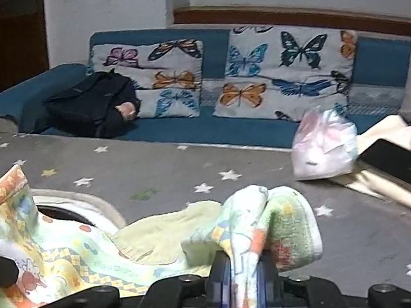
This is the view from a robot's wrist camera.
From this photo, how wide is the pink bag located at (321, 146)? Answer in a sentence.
The width across the pink bag located at (321, 146) works out to 92 millimetres.

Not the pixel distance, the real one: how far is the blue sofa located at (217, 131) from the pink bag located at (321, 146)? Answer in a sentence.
The actual distance between the blue sofa located at (217, 131) and the pink bag located at (321, 146) is close to 1128 millimetres.

